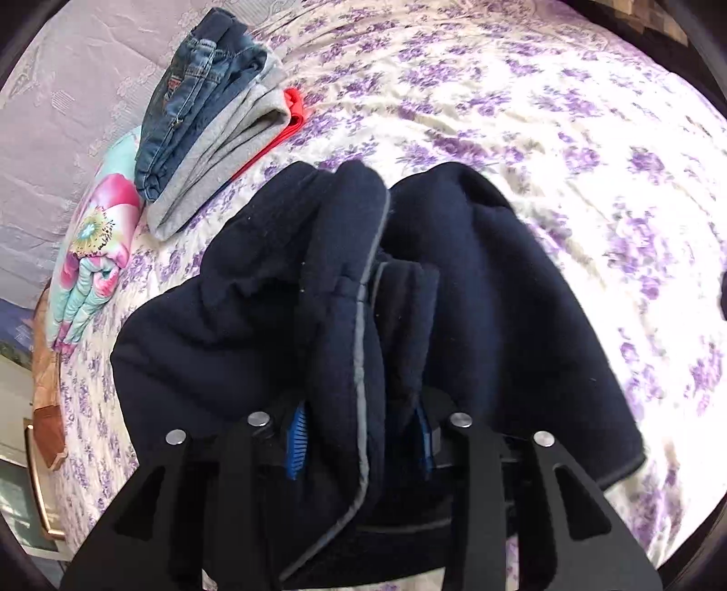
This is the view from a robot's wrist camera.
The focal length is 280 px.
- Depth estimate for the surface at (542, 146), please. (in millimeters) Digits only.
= 157
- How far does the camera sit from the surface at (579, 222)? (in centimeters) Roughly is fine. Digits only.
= 13
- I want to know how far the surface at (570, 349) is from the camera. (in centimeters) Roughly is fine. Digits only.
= 9
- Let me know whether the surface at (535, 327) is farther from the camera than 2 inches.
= yes
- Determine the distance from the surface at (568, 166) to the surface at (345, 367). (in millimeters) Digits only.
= 205
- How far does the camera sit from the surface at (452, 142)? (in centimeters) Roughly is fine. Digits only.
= 19
